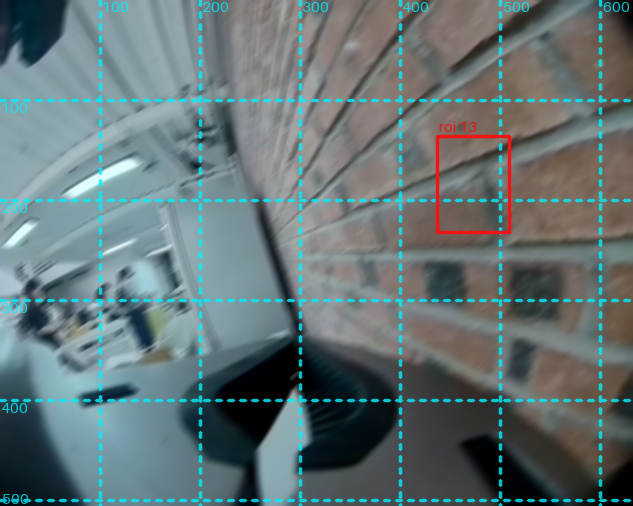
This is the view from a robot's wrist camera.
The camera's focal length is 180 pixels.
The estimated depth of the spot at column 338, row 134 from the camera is 0.209m.
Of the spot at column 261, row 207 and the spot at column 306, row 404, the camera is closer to the spot at column 306, row 404.
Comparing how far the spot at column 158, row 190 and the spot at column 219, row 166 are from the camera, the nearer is the spot at column 219, row 166.
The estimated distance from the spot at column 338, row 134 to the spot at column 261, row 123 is 0.482m.
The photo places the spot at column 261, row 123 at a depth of 0.520m.
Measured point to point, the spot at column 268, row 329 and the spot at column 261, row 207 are 0.811m apart.
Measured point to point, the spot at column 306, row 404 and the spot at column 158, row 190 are 4.239m apart.
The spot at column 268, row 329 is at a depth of 1.034m.
